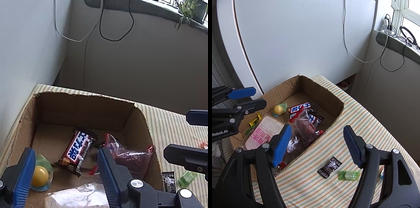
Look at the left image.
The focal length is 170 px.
Q1. At what distance from the camera does the green-wrapped yellow snack seen at 40,175 appear?
A1. ~185 millimetres.

Q2. At what distance from the camera does the chocolate bar seen at 78,149 appear?
A2. ~222 millimetres.

Q3. At what distance from the camera does the cardboard box seen at 128,108 appear?
A3. ~272 millimetres.

Q4. At what distance from the camera does the surface at 37,204 appear?
A4. ~170 millimetres.

Q5. At what distance from the camera does the surface at 131,200 appear?
A5. ~74 millimetres.

Q6. At what distance from the camera does the surface at 33,4 appear?
A6. ~230 millimetres.

Q7. Depth-wise, the surface at 121,200 or the surface at 204,91: which comes first?
A7. The surface at 121,200.

Q8. i need the depth for the surface at 71,37
A8. ~649 millimetres.

